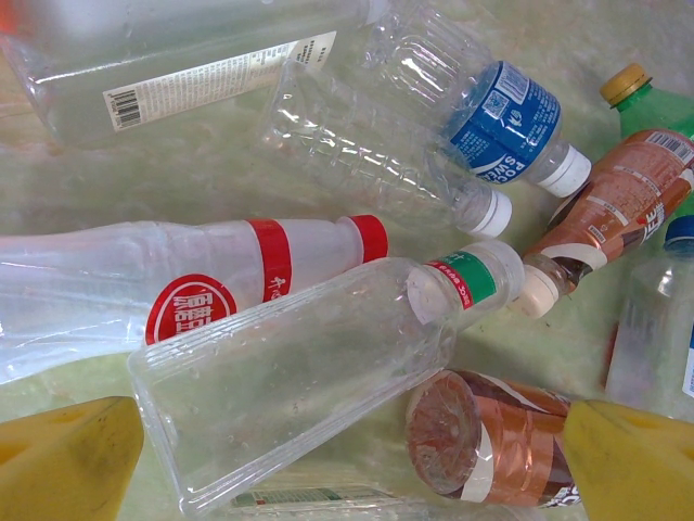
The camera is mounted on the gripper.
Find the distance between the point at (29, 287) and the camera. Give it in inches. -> 5.7 in
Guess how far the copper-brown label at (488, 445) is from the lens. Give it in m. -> 0.178 m
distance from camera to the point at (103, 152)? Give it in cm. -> 22.0 cm
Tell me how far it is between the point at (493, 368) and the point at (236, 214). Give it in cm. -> 17.9 cm
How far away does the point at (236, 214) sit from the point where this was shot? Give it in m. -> 0.235 m
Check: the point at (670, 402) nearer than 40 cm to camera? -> yep
